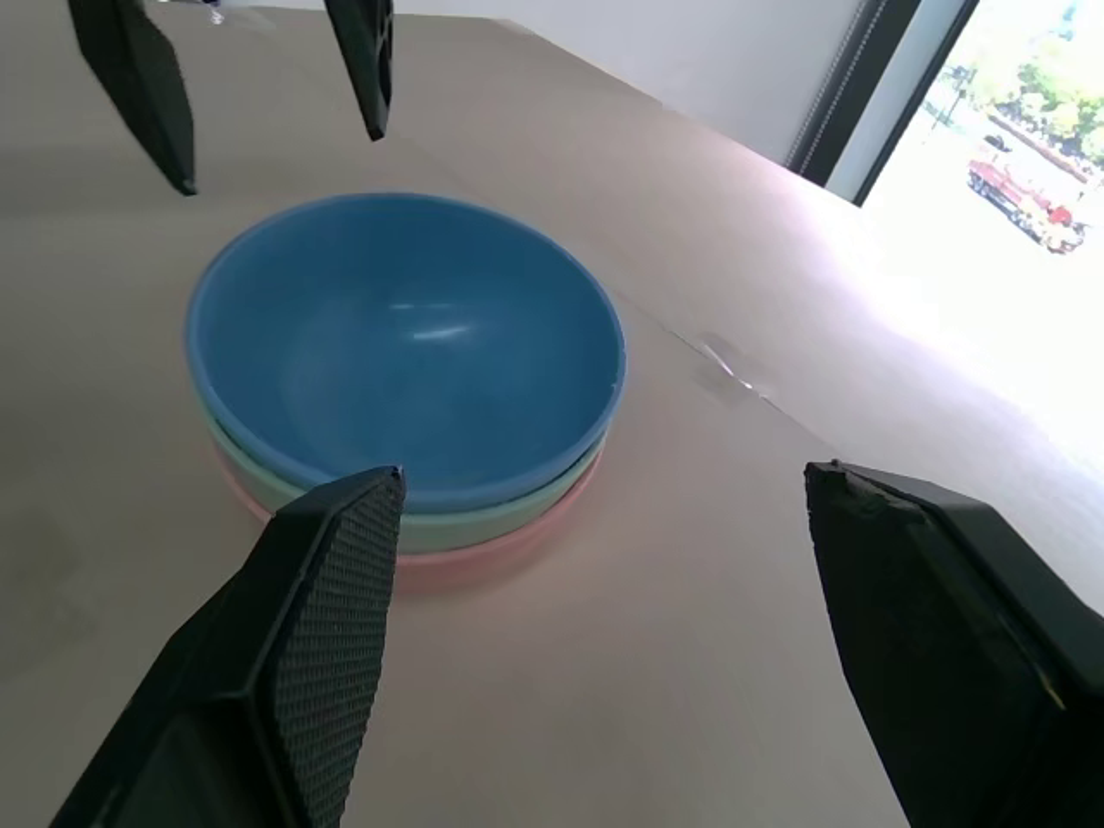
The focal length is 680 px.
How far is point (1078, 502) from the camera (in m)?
0.38
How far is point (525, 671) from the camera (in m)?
0.22
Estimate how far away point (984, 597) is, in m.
0.06
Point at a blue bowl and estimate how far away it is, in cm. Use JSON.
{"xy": [407, 345], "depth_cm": 28.8}
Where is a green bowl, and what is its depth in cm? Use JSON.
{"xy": [520, 511], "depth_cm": 20.6}
